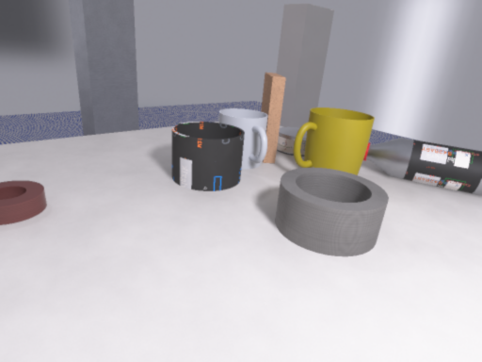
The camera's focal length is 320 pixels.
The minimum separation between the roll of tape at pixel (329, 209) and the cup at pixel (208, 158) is 7.9 cm.
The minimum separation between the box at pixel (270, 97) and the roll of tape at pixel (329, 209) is 14.5 cm.
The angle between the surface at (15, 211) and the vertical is 0 deg.
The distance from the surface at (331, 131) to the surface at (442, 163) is 17.3 cm.
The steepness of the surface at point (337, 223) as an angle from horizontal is 90 deg.
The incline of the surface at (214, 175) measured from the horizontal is 90 deg.
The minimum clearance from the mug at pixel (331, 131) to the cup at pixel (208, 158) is 7.0 cm.
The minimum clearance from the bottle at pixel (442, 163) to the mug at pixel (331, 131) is 1.7 cm.
